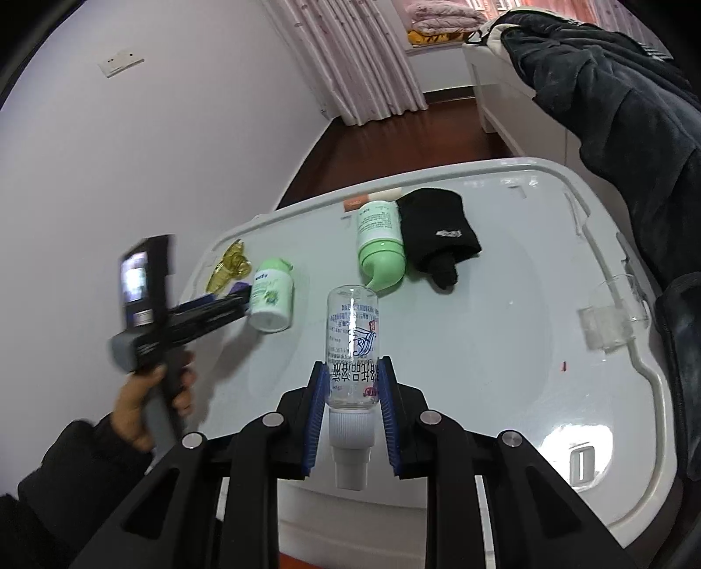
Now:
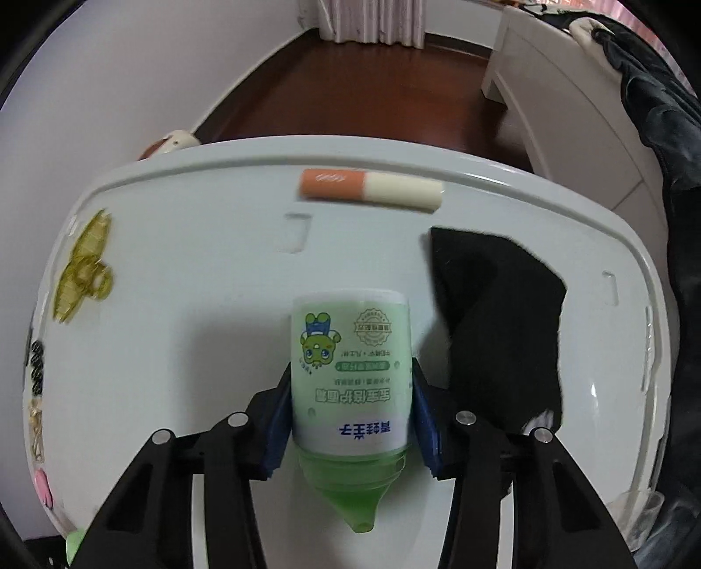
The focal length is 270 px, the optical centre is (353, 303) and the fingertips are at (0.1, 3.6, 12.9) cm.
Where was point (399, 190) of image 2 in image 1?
[383, 195]
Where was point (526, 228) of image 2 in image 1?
[455, 188]
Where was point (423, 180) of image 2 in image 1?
[393, 189]
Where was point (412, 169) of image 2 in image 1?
[389, 187]
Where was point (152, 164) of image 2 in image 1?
[262, 219]
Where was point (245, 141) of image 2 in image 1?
[313, 198]
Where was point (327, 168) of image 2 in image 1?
[354, 198]
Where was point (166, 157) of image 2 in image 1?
[268, 215]
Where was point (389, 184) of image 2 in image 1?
[379, 195]
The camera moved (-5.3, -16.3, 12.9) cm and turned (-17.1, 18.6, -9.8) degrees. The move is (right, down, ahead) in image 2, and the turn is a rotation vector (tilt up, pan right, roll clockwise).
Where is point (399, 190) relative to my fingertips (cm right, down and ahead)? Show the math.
Match in image 1: (383, 195)
Lens distortion: too large to triangulate
Depth ≈ 13.9 cm
Right of the camera ≈ 2.6 cm
Down from the camera ≈ -6.3 cm
From the fingertips = (right, down, depth) − fingertips = (2.6, -6.3, 13.9) − (0.1, 3.6, 12.9) = (2.5, -9.9, 1.0) cm
Between the fingers? no
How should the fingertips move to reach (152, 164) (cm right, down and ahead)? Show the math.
Match in image 1: (262, 219)
Lens distortion: too large to triangulate
Depth ≈ 17.0 cm
Right of the camera ≈ -18.4 cm
Down from the camera ≈ -12.7 cm
From the fingertips = (right, down, depth) − fingertips = (-18.4, -12.7, 17.0) − (0.1, 3.6, 12.9) = (-18.5, -16.3, 4.1) cm
Between the fingers? no
